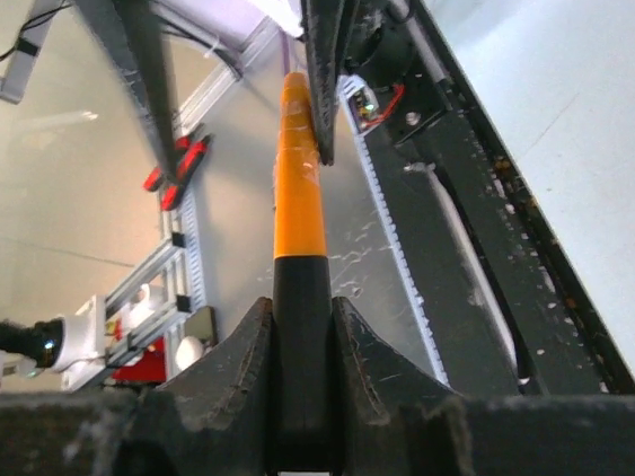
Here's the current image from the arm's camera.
The real-world distance between point x=244, y=381 and point x=225, y=327 is approximately 64.3 centimeters.
Of the two, point x=458, y=283 and point x=187, y=53, the one nearest the camera is point x=458, y=283.
The distance from the camera to point x=225, y=327 is 70.2 centimeters.
In camera coordinates, point x=87, y=229 has a depth of 149.0 centimeters.
